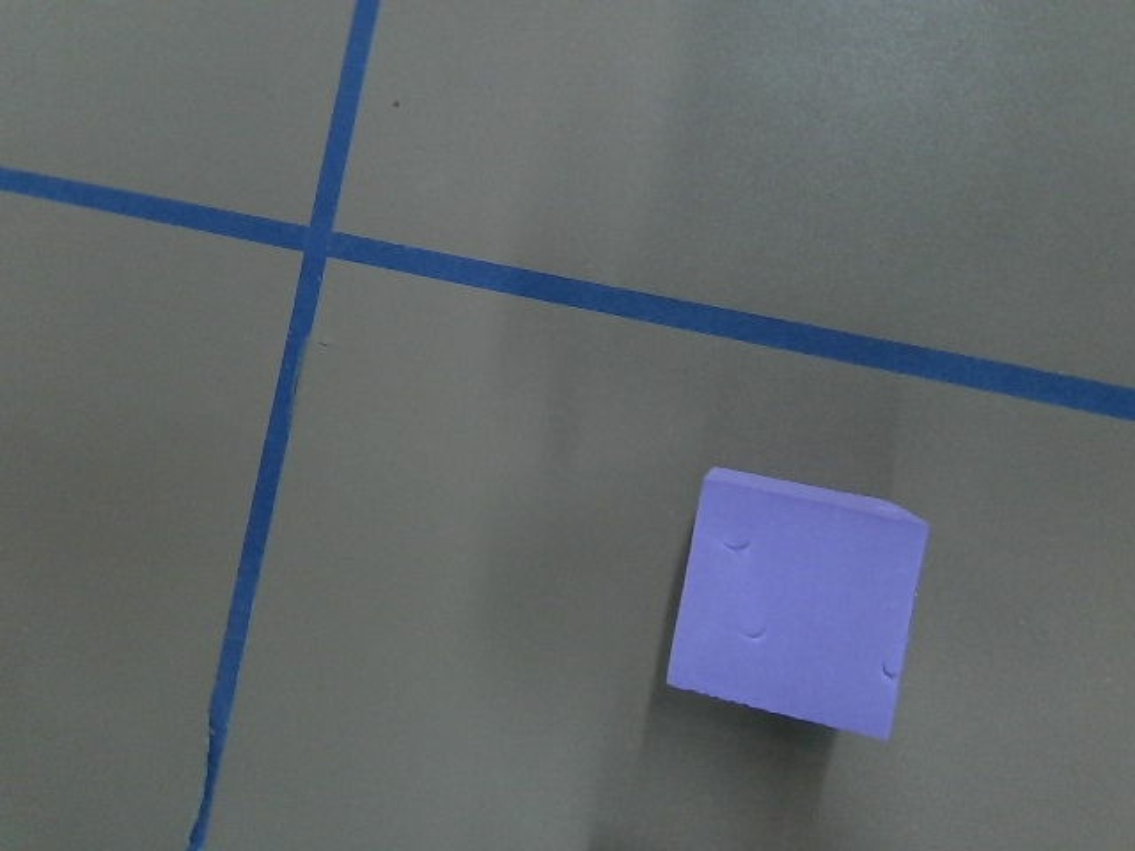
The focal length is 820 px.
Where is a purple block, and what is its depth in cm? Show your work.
Pixel: (802, 575)
Endpoints: (685, 580), (908, 624)
Size in pixels = √((908 − 685)² + (624 − 580)²) = 227 px
Real size ≈ 6.1 cm
Depth = focal length × real size ÷ size in pixels = 820 × 6.1 ÷ 227 = 22.0 cm
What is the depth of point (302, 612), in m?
0.326
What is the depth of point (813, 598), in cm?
22.6
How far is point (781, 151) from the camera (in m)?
0.286
